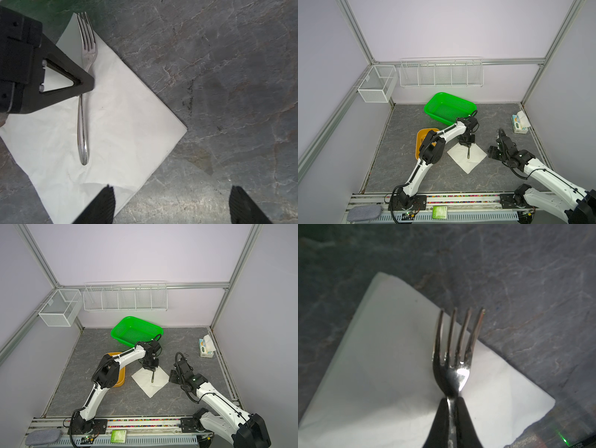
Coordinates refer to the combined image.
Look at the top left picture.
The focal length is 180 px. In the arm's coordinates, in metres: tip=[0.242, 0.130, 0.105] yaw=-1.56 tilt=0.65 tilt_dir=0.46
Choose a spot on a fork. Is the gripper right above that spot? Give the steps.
Fork: pixel (82, 119)
Where the gripper would land: (199, 156)
Error right in the image ≈ -0.139 m
Error up in the image ≈ 0.033 m
Image right, in the arm's axes = (cos(yaw), sin(yaw)) = (cos(-1.56), sin(-1.56)) = (0.011, -1.000)
Image up, in the arm's axes = (-sin(yaw), cos(yaw)) = (1.000, 0.011)
Move = error right * image right + error up * image up = -0.139 * (0.011, -1.000) + 0.033 * (1.000, 0.011) = (0.031, 0.139) m
Target = tip + move = (0.242, 0.130) + (0.031, 0.139) = (0.273, 0.269) m
Distance to move = sqrt(0.031^2 + 0.139^2) = 0.142 m
Lined up (within 0.02 m)? 0.142 >= 0.02, so no
